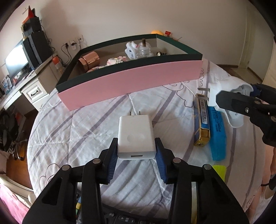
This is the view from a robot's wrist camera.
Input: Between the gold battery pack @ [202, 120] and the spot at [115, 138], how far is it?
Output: 0.107 metres
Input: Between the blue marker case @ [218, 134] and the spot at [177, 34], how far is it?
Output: 1.501 metres
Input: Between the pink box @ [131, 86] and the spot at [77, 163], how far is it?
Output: 0.142 metres
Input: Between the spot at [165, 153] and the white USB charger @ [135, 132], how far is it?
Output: 0.039 metres
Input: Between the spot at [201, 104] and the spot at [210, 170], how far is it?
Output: 0.096 metres
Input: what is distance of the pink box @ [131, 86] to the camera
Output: 0.172 metres
